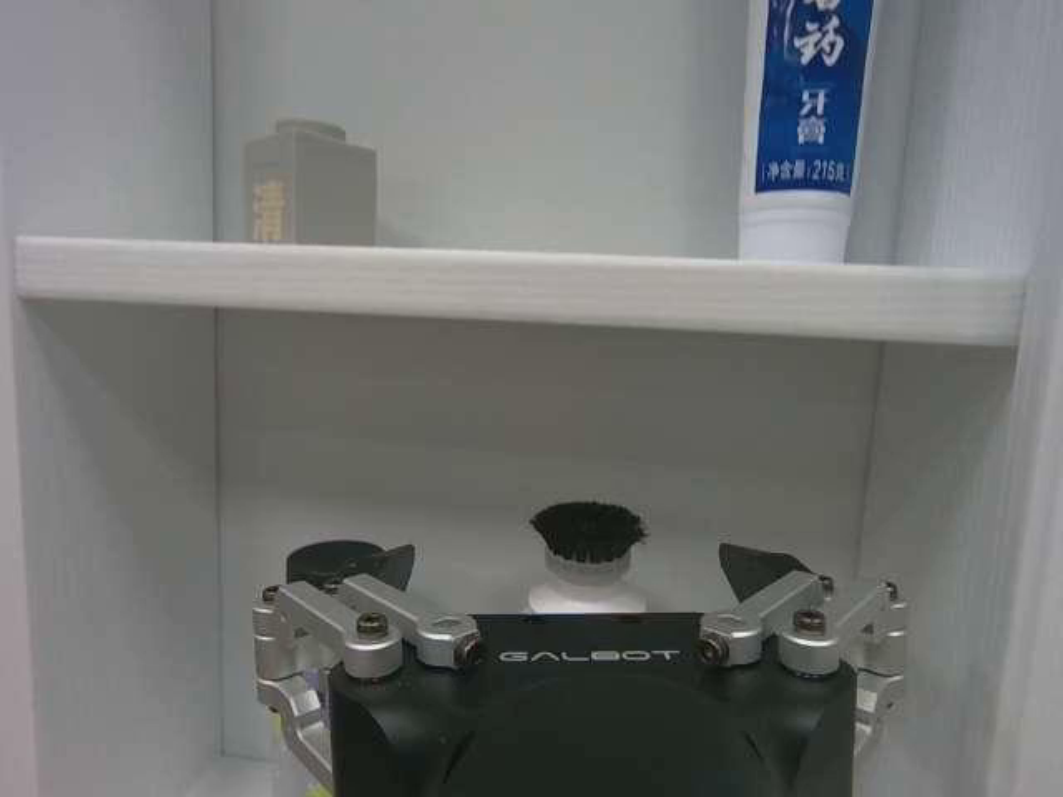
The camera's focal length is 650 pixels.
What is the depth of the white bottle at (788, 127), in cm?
18.5
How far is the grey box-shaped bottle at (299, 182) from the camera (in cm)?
21.2
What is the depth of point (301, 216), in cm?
20.6
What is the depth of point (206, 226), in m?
0.27
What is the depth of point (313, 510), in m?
0.28
